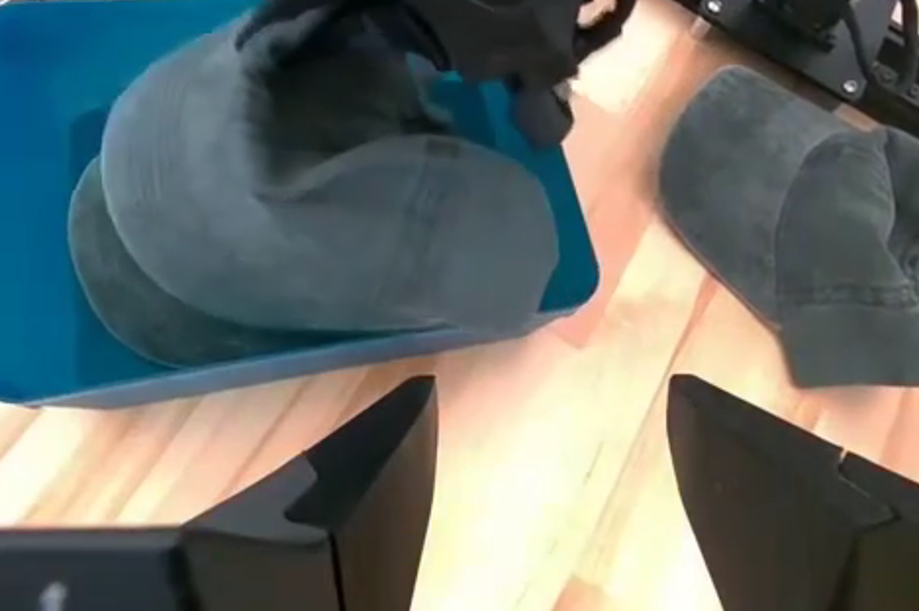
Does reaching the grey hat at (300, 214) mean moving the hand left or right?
left
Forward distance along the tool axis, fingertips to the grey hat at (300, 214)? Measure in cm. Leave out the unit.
13.8
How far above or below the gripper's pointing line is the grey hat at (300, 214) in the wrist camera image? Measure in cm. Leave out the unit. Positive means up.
0.4
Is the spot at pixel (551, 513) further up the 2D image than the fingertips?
No.
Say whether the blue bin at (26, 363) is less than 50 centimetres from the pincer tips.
Yes.
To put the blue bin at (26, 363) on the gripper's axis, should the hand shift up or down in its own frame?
down
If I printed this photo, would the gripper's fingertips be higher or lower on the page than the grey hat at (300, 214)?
Lower.
